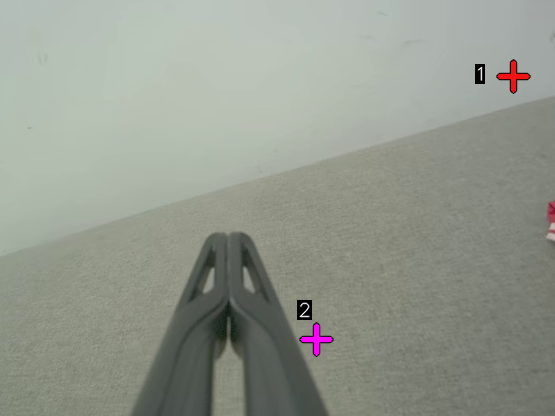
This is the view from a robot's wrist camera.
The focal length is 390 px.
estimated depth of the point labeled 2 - 25.8 centimetres
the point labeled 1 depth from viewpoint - 60.8 centimetres
